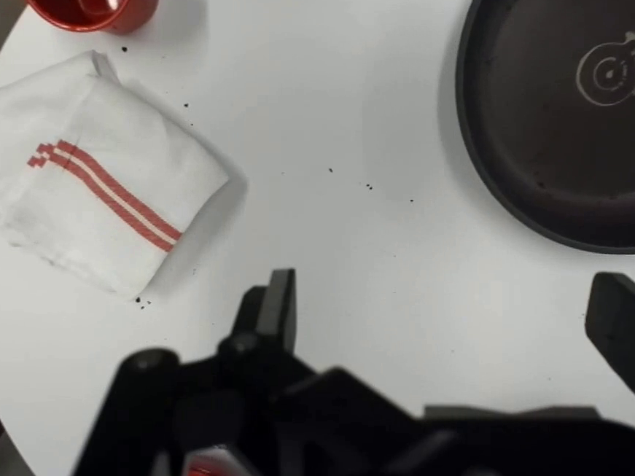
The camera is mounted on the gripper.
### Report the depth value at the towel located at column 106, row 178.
The towel located at column 106, row 178 sits about 49.7 cm away.

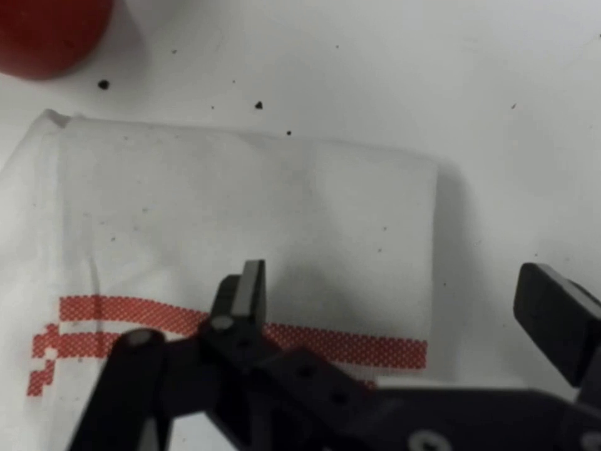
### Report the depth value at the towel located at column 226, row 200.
The towel located at column 226, row 200 sits about 17.3 cm away.

